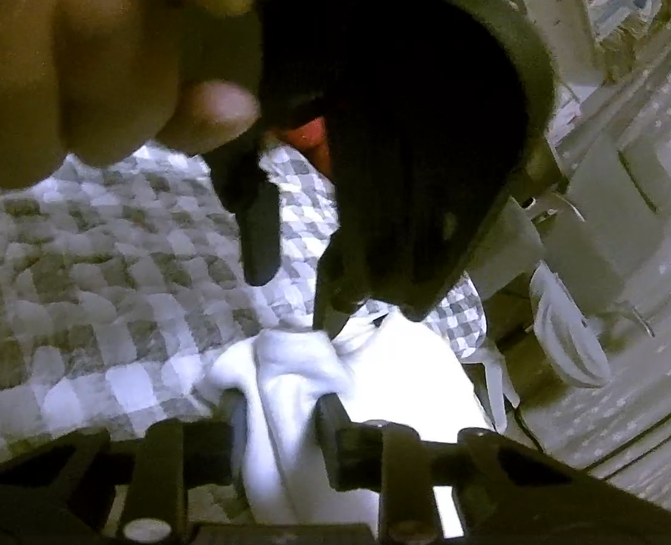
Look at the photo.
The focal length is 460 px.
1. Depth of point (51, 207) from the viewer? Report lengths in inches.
Approximately 6.7 inches.
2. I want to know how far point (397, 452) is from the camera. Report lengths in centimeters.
About 8.1 centimeters from the camera.
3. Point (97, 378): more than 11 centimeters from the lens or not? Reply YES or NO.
YES
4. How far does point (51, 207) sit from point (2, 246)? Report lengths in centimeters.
Somewhere around 3.7 centimeters.
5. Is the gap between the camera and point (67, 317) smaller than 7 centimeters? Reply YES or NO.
NO
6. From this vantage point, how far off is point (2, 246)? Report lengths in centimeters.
Depth: 13.8 centimeters.
